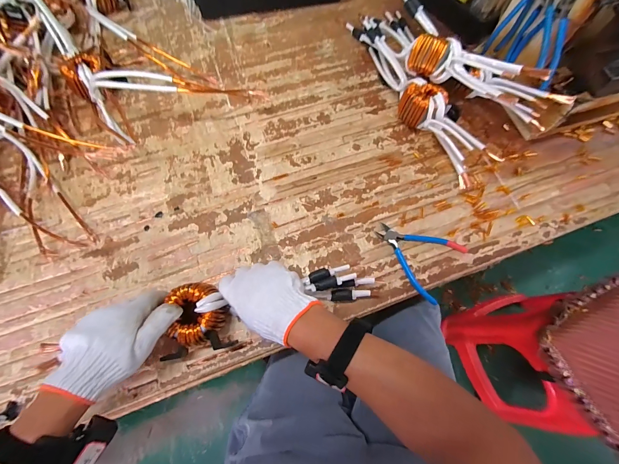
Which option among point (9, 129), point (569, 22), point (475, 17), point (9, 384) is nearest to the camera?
point (9, 384)

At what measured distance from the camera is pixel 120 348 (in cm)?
34.0

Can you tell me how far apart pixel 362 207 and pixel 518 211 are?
0.947ft

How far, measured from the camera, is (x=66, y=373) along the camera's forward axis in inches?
12.94

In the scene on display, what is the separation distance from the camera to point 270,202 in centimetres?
53.3

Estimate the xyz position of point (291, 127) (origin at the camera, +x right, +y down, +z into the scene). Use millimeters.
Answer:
(-37, -214, 595)

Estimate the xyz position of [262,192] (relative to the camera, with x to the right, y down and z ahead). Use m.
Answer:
(-0.087, -0.073, 0.540)

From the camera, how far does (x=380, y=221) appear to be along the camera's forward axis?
1.704 feet

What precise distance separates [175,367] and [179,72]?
1.971 feet

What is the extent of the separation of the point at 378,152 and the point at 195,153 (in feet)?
1.177

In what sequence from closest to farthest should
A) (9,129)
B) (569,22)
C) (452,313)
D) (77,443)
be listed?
(77,443) < (569,22) < (9,129) < (452,313)

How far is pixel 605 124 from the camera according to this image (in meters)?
0.612

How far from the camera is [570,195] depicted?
554 mm

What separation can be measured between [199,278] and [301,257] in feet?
0.554

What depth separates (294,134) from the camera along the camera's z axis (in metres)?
0.589

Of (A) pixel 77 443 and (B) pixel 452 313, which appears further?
(B) pixel 452 313

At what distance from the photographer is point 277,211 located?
1.724 ft

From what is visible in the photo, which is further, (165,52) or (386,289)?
(165,52)

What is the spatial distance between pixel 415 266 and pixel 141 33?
809 mm

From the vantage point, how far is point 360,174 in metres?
0.556

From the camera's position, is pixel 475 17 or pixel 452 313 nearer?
pixel 475 17

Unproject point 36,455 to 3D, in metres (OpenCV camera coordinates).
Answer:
(-0.266, 0.218, 0.284)

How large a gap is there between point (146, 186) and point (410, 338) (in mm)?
562
